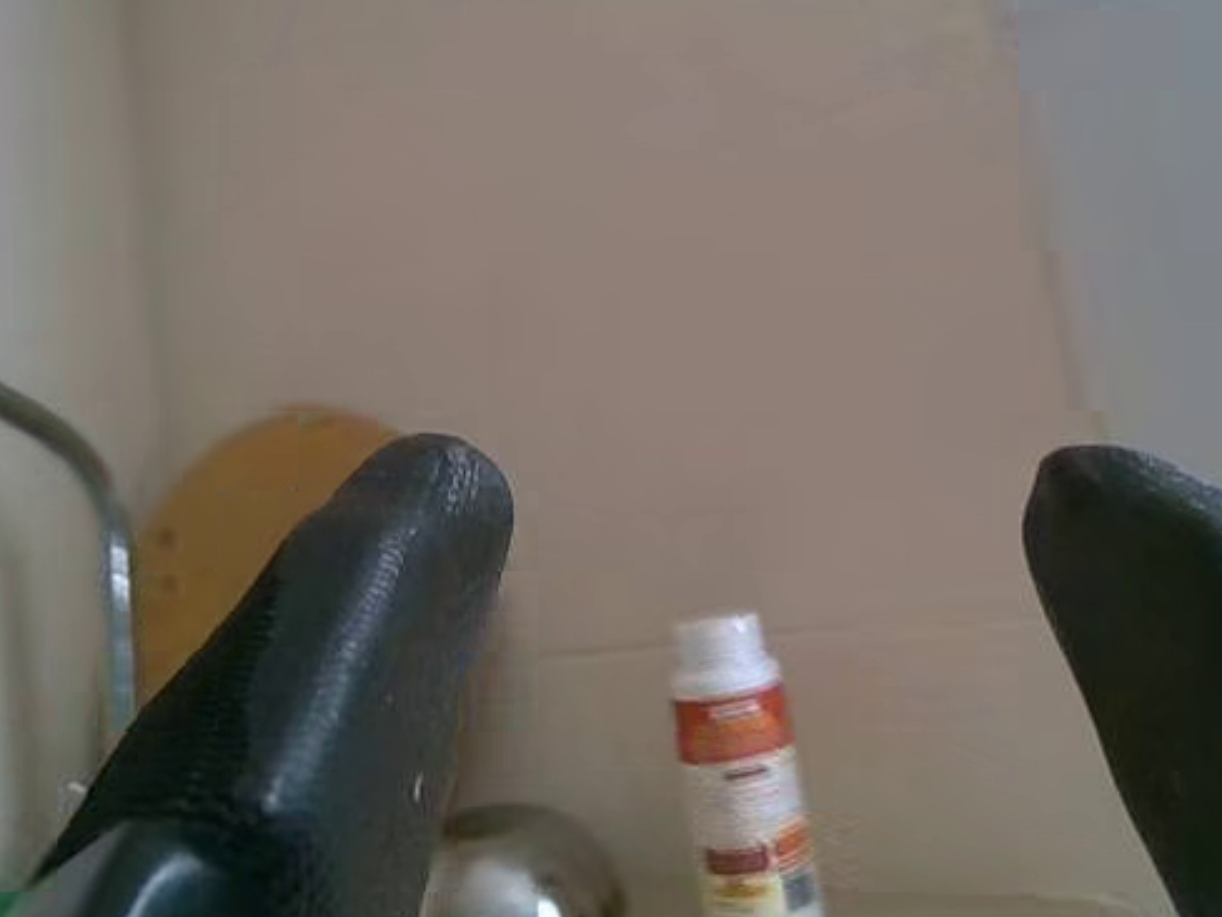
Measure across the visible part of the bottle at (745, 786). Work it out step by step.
Actual span ≈ 4.9 cm
Edge pixels: (683, 796), (799, 778)
Span in pixels = √((799 - 683)² + (796 - 778)²) = 117 px
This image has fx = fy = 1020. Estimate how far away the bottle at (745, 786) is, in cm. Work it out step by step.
Distance = focal length × actual span / span in pixels = 1020 × 4.9 / 117 = 42.7 cm
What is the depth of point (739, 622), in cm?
44.6
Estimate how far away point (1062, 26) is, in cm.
43.5
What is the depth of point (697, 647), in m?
0.438
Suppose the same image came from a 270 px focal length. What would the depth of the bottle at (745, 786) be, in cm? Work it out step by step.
Distance = focal length × actual span / span in pixels = 270 × 4.9 / 117 = 11.3 cm
